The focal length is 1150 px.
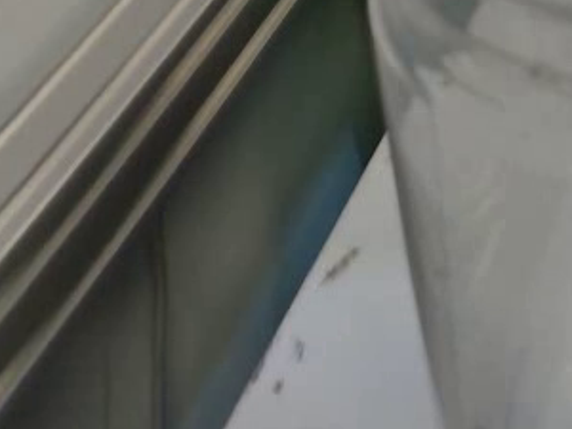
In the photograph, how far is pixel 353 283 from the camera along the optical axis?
0.392 meters

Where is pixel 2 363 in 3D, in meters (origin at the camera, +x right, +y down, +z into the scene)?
(-0.110, 0.059, 0.467)

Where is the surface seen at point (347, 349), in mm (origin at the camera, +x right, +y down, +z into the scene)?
(20, 44, 370)

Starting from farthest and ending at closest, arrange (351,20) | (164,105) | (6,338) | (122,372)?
(351,20) → (122,372) → (164,105) → (6,338)

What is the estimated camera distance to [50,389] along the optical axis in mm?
573

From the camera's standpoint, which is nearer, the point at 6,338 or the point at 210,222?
the point at 6,338

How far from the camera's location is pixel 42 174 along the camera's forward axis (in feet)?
1.625

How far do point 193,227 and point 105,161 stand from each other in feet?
0.616

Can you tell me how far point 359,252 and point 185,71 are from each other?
193 mm

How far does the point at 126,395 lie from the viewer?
658mm

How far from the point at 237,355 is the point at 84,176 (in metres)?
0.305

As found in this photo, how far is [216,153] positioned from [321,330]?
34.4cm

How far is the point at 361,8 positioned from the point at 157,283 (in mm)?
320

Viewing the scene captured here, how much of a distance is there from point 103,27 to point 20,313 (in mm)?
166

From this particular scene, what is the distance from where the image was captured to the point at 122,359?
0.647 metres

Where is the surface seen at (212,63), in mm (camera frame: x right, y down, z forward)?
(-35, -74, 582)

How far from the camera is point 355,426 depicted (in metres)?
0.347

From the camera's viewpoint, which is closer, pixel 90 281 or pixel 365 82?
pixel 90 281

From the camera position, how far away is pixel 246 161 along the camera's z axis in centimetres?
75.0

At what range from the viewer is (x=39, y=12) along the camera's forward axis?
1.945ft

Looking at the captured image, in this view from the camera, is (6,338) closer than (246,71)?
Yes

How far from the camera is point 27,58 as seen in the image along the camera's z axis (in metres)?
0.579

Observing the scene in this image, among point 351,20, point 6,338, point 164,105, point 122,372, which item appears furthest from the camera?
point 351,20
